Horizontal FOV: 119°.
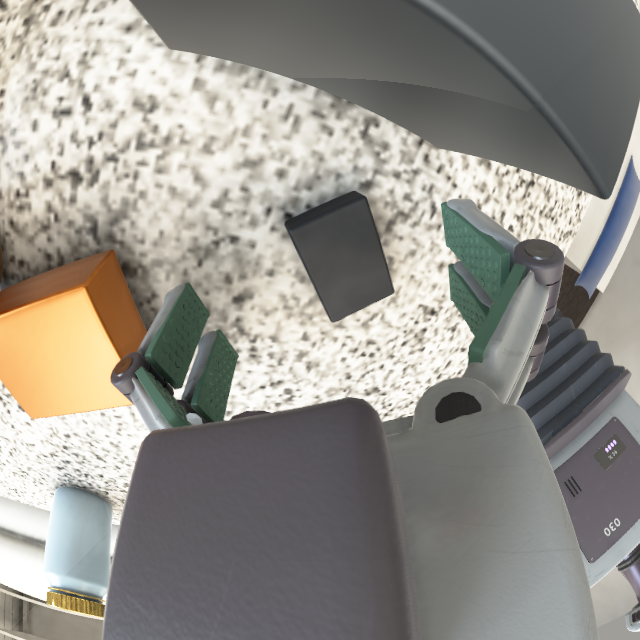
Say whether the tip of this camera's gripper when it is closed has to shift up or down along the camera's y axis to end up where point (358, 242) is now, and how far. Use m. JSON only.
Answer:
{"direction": "up", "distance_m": 0.023}

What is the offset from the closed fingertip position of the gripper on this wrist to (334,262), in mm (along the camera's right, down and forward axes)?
(5, -14, 12)

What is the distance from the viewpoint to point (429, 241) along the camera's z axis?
0.17 m

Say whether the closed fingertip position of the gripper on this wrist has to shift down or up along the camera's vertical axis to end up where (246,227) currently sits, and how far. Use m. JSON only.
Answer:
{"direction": "up", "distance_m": 0.031}

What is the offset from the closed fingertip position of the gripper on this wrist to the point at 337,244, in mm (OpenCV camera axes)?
(6, -22, 7)

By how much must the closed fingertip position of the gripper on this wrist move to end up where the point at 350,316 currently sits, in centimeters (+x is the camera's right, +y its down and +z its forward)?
(1.7, 1.2, 5.4)

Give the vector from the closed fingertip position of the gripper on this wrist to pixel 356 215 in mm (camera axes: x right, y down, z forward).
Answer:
(15, -34, 1)

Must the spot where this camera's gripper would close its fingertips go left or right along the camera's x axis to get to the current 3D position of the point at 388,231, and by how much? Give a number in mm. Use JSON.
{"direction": "right", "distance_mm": 36}

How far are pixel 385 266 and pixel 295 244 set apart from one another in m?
0.05

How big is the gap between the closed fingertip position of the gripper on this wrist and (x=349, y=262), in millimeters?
24

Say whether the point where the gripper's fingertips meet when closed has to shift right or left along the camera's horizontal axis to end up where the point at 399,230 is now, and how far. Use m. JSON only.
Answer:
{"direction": "right", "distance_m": 0.042}

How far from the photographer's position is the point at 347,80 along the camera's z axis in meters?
0.06

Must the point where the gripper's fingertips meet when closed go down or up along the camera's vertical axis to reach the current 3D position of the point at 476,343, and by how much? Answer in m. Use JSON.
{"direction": "down", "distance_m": 0.019}

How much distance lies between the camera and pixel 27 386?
109mm

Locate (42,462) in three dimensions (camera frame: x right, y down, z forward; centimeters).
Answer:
(-27.7, 14.2, 19.5)

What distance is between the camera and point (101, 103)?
0.09 meters

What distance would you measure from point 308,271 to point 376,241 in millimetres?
37

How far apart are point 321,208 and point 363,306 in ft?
0.19

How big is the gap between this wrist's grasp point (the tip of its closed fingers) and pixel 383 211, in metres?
0.06

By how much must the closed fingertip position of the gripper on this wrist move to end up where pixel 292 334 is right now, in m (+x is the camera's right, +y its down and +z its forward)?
(-0.019, 0.023, 0.050)
